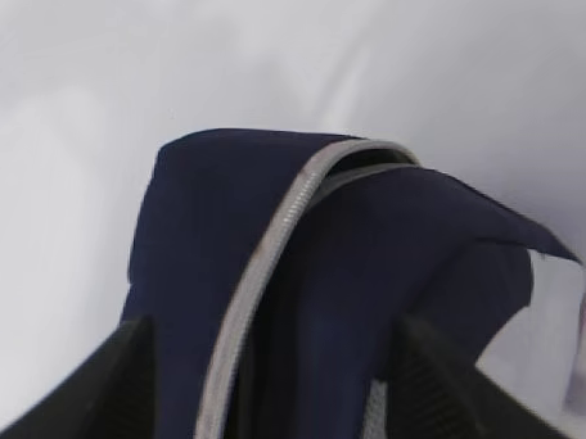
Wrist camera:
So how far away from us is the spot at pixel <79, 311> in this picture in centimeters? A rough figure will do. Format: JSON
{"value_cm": 50}

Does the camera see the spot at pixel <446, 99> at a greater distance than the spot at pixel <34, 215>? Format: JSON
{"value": false}

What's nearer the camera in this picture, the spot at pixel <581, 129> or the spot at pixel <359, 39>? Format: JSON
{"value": "spot at pixel <581, 129>"}

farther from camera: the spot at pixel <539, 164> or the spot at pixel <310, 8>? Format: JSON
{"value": "spot at pixel <310, 8>"}

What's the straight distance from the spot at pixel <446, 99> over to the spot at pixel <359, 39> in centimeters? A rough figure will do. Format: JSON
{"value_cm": 8}

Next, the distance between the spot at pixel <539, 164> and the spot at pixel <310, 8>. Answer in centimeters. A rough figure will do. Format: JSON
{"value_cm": 19}

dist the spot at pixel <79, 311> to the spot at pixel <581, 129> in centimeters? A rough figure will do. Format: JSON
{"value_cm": 38}

